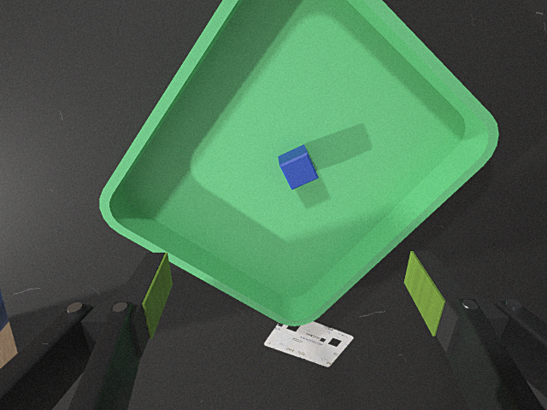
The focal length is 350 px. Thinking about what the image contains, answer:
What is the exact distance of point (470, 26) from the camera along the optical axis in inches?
10.01

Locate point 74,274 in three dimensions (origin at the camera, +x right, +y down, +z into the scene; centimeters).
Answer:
(-19.1, 6.7, 33.6)

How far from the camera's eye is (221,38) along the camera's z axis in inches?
9.75

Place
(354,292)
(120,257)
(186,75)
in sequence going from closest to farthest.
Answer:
(186,75) < (120,257) < (354,292)

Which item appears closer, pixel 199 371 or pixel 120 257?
pixel 120 257

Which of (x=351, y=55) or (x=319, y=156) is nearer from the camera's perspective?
(x=351, y=55)

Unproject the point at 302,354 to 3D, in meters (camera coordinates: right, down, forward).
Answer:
(0.033, 0.171, 0.397)

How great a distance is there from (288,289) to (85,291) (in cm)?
20.0

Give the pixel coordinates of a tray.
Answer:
[273,104]

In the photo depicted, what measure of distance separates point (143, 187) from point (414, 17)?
24.7 cm

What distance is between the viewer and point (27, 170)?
0.943 feet

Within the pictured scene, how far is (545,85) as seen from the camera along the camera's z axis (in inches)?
10.85

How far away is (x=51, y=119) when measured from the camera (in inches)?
10.63

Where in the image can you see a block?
[297, 167]

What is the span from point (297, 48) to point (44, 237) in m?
0.27

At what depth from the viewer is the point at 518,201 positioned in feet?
1.05

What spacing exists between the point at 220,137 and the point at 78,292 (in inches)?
8.51

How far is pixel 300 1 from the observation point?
240 mm

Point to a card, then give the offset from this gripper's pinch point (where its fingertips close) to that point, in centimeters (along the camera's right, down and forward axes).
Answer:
(309, 342), offset (3.3, 12.5, 23.3)

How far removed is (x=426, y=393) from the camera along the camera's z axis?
1.442 ft
